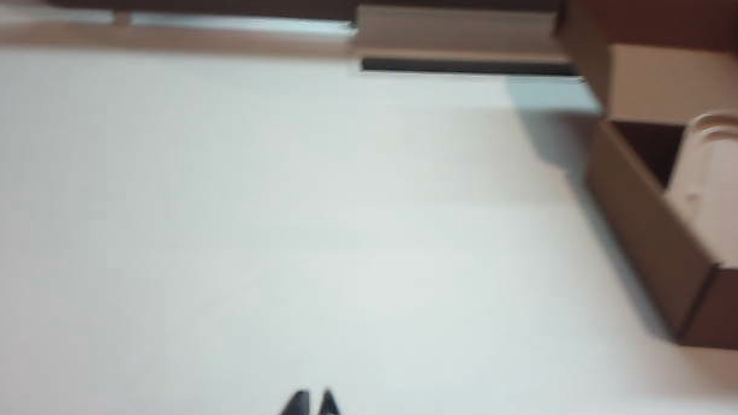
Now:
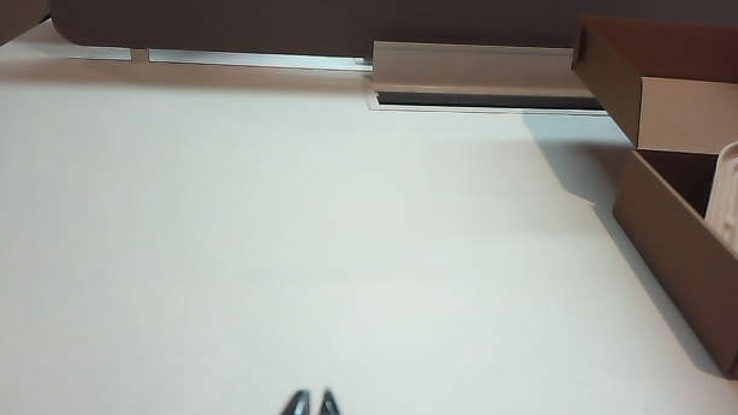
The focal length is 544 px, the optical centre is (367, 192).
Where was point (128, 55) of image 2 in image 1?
[109, 18]
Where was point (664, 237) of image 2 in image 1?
[628, 207]
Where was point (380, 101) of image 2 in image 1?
[364, 67]
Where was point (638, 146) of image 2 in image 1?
[611, 116]
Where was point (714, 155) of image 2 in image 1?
[682, 126]
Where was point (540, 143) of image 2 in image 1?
[520, 111]
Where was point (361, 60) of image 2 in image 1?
[345, 24]
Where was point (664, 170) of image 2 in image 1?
[634, 140]
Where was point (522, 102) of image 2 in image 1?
[502, 69]
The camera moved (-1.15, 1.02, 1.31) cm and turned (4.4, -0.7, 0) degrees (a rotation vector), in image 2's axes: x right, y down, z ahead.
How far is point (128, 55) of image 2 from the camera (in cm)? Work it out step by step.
Same point in image 1: (109, 18)
Lens distortion: small
Without the rotation = (109, 18) rotated by (-4.4, 0.7, 0) degrees = (122, 64)
Parallax in y = 64 − 55 = 9 px, too small to triangulate
Depth ≈ 76.2 cm
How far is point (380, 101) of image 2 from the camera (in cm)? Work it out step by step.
Same point in image 1: (364, 67)
Lens distortion: small
Without the rotation = (364, 67) rotated by (-4.4, 0.7, 0) degrees = (371, 110)
Parallax in x = 371 − 380 = -9 px, too small to triangulate
Depth ≈ 68.9 cm
